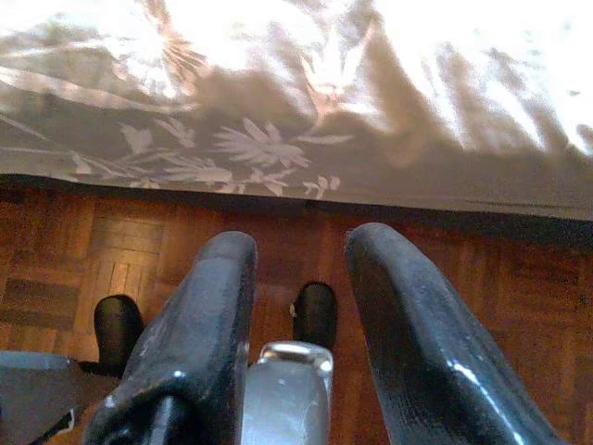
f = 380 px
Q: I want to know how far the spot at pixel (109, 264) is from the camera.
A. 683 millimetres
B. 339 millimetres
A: A
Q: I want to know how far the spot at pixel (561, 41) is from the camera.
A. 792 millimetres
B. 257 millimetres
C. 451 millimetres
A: B
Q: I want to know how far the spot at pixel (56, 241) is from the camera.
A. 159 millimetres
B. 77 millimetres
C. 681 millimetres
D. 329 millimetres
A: C
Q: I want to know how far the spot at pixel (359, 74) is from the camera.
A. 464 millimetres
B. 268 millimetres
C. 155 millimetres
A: B
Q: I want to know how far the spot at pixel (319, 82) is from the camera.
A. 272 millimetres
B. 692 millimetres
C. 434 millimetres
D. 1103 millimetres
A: A
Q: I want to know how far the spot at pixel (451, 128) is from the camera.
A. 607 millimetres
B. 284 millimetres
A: B
